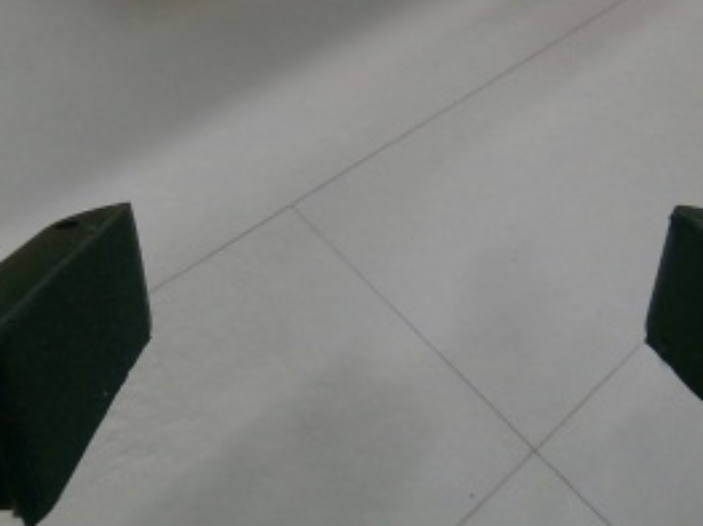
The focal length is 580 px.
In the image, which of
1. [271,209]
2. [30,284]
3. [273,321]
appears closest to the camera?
[30,284]

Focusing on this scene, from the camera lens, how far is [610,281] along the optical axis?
15.4 cm

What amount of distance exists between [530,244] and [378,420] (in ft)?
0.218

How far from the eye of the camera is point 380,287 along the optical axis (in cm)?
15.3

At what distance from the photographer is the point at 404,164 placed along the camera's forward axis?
0.177m

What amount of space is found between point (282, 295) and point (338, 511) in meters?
0.056

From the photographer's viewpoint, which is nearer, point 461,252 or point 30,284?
point 30,284

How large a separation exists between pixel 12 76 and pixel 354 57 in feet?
0.380

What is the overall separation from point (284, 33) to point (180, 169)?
71 mm

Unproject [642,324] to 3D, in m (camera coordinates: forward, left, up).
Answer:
(0.146, -0.075, -0.016)

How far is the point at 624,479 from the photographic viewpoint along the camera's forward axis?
125 mm

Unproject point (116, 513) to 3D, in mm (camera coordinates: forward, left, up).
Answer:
(121, 50, -53)

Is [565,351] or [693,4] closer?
[565,351]

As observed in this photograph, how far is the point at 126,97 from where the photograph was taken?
0.633 feet

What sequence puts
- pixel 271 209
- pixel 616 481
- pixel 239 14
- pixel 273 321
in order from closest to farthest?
pixel 616 481, pixel 273 321, pixel 271 209, pixel 239 14

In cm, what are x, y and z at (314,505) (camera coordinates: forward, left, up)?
(12.2, 0.8, -5.2)

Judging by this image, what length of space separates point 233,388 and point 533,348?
74 mm

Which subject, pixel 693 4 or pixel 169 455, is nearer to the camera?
pixel 169 455

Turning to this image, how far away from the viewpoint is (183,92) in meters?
0.194

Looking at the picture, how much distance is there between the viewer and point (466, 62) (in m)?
0.203

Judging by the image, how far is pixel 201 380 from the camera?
13.8 centimetres

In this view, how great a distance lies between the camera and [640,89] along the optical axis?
196 mm

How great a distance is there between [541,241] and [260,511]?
101 mm
